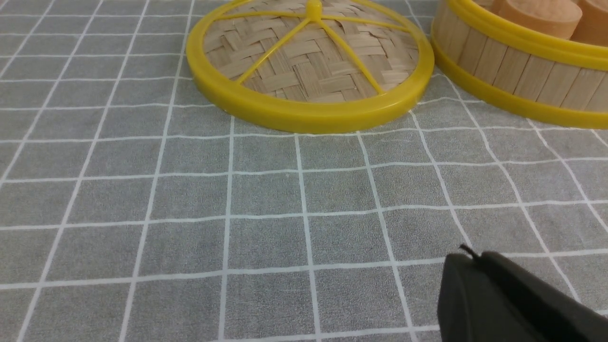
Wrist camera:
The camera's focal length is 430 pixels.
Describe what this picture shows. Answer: A round woven lid with a yellow rim lies on a grey cloth with white grid lines, beside a yellow-rimmed container holding light brown round objects, with a dark gripper at the lower right.
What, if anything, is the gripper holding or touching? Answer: Nothing that can be seen
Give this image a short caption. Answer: Woven lid and container on checked cloth
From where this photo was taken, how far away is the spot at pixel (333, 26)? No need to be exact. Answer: 0.36 m.
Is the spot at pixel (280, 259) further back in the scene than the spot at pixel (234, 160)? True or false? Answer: False.
